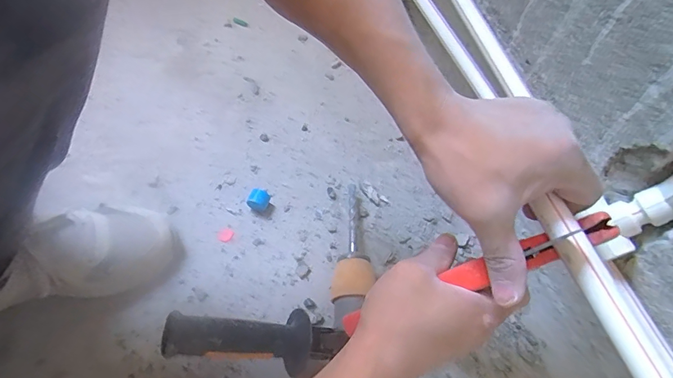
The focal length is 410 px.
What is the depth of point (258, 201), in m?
0.548
